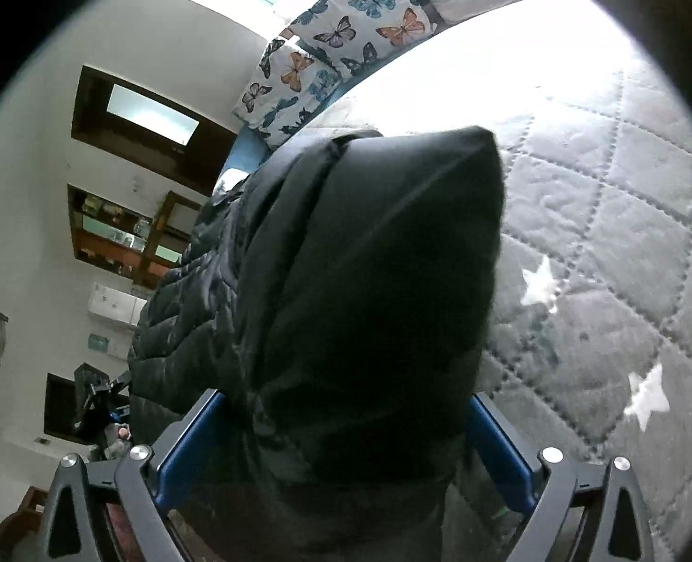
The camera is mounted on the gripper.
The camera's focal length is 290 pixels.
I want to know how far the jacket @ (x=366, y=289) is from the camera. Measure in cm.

7.7 centimeters.

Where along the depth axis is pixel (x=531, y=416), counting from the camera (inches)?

3.2 inches.

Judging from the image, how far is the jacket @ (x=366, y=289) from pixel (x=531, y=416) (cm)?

7.7 centimeters.

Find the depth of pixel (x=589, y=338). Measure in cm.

7.1 centimeters.

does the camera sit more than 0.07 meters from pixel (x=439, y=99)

Yep.

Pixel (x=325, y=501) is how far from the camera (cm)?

8.4 centimeters.

